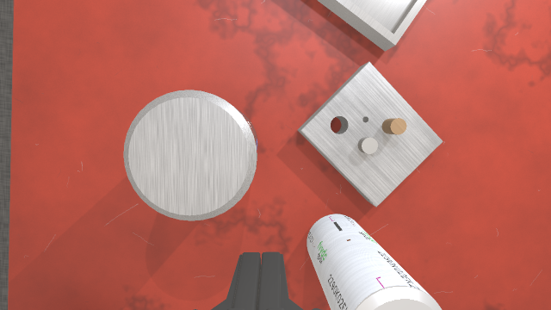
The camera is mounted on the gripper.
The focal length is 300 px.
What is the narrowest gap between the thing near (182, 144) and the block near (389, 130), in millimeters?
36
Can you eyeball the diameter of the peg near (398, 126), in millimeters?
13
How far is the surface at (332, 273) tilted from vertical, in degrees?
0
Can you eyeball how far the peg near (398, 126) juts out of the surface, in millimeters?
17
